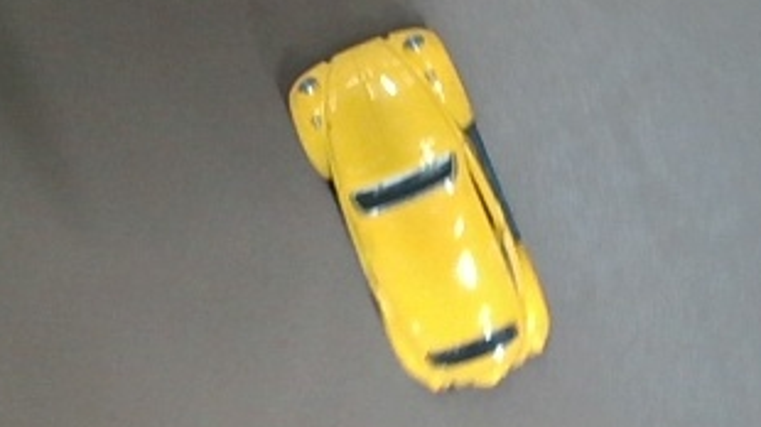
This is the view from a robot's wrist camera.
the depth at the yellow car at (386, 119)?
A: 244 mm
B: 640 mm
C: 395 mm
A
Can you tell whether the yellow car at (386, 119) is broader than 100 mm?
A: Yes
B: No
B
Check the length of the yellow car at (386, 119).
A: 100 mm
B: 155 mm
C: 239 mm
A
